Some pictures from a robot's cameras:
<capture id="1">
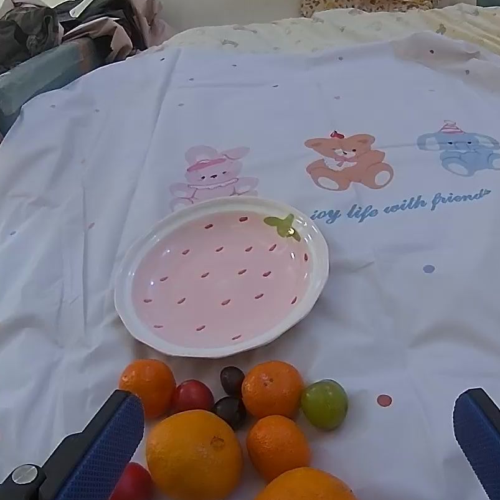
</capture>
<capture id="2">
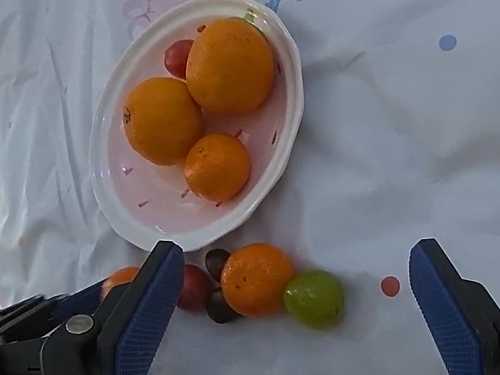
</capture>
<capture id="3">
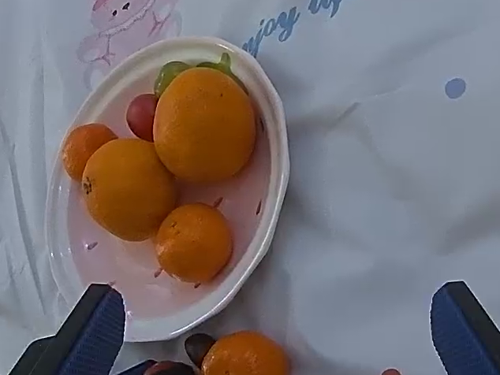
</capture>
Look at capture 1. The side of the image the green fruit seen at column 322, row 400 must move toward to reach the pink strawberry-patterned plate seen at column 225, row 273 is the left.
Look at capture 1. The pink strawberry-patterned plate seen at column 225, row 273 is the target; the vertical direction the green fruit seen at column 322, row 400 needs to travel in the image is up.
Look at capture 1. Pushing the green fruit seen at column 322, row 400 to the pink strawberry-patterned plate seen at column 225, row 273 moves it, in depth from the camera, farther
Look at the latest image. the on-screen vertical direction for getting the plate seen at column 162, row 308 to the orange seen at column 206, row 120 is up
